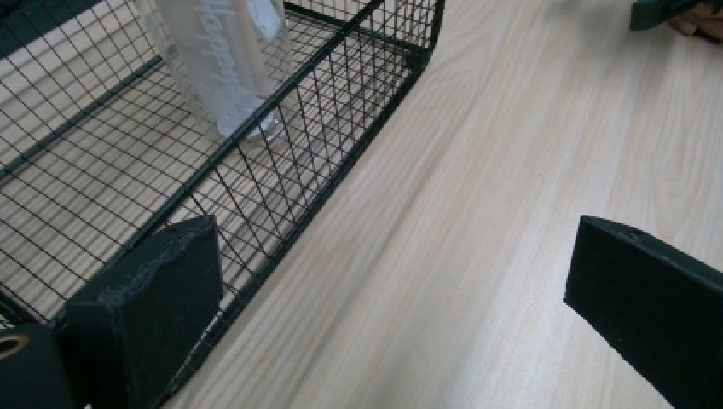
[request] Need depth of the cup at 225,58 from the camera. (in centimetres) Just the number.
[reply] 19.3
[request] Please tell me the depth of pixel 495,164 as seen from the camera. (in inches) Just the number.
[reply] 10.4
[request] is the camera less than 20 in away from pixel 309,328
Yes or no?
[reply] yes
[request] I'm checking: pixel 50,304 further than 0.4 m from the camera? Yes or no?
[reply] no
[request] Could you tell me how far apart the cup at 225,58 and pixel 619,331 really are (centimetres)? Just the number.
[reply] 20.0
